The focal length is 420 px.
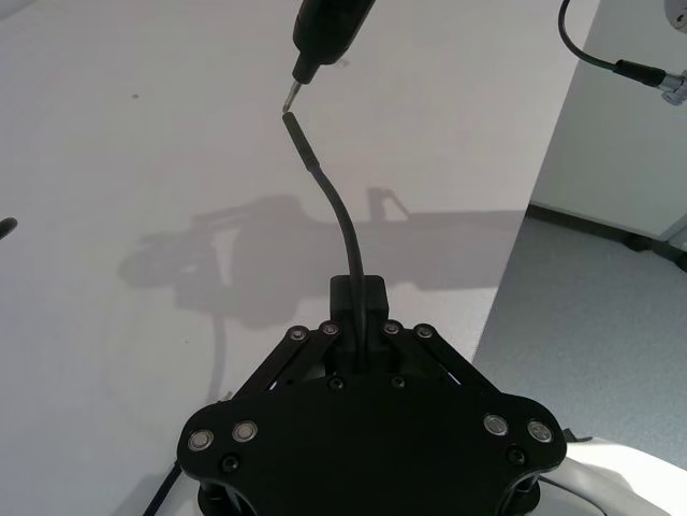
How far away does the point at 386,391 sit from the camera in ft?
0.353

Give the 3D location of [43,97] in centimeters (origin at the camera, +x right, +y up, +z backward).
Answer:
(-27.9, 15.2, -39.0)

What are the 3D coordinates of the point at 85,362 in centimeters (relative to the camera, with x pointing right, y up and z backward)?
(-16.7, -6.7, -27.2)

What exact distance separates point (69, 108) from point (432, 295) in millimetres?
365

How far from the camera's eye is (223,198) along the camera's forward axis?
335 mm

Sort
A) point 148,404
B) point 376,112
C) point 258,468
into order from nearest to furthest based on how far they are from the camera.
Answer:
point 258,468 < point 148,404 < point 376,112

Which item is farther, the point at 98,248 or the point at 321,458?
the point at 98,248

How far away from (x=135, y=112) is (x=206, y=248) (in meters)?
0.171

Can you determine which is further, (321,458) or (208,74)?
(208,74)

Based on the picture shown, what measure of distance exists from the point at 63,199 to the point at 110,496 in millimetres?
225

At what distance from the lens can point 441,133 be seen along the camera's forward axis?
0.374 metres

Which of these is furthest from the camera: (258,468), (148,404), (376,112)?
(376,112)

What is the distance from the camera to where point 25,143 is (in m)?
0.358

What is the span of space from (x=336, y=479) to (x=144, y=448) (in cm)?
20.2

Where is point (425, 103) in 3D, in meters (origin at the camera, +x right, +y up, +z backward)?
(0.078, 0.145, -0.393)

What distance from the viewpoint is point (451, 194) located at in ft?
1.119

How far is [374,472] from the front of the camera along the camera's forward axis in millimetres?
90

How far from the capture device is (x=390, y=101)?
39.5 centimetres

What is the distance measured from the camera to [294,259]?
12.17 inches

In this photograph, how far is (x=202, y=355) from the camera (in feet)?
0.913

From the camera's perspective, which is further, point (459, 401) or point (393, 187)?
point (393, 187)

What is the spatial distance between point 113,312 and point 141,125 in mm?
179

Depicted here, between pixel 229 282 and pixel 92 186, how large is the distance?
14.8 centimetres
